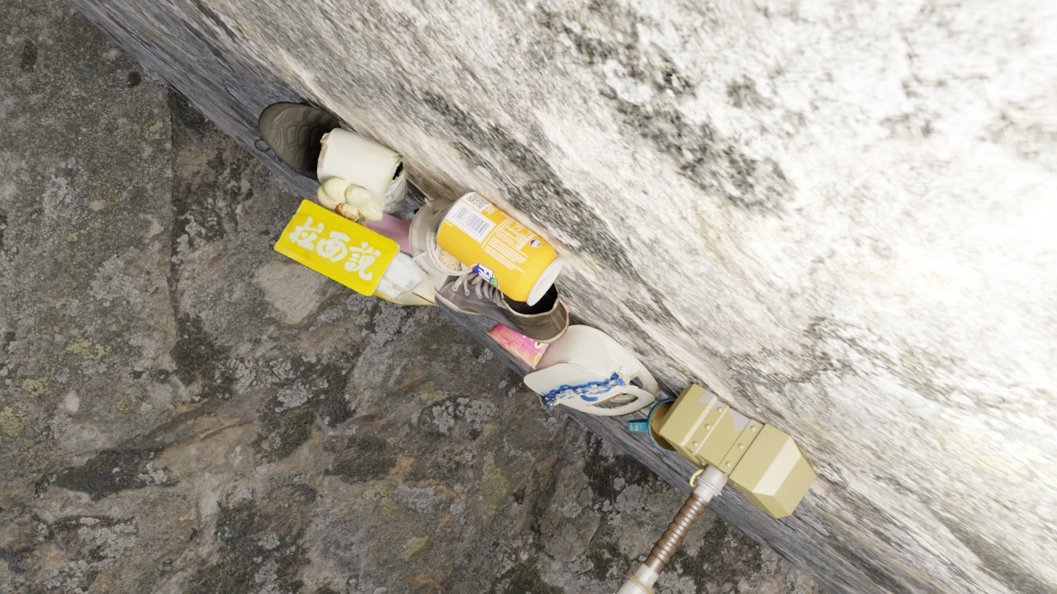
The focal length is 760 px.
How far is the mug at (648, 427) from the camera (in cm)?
123.1
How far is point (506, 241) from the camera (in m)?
0.865
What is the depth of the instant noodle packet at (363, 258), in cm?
107.5
